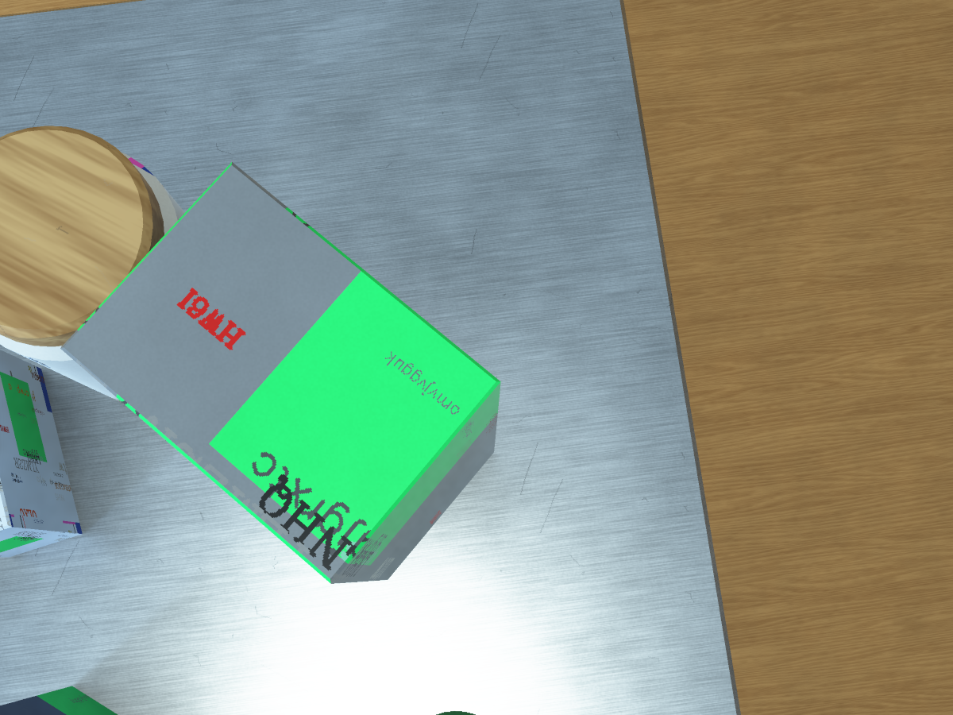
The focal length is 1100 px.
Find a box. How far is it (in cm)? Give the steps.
Position in the image: (294, 381)
Opposite edges: (210, 479), (380, 283)
Span in pixels = √((380 − 210)² + (479 − 283)²) = 259 px
Physical span ≈ 6.1 cm
Distance = focal length × physical span ÷ span in pixels = 1100 × 6.1 ÷ 259 = 25.9 cm
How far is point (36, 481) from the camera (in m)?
0.383
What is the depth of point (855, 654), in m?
1.042
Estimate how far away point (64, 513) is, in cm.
40.1
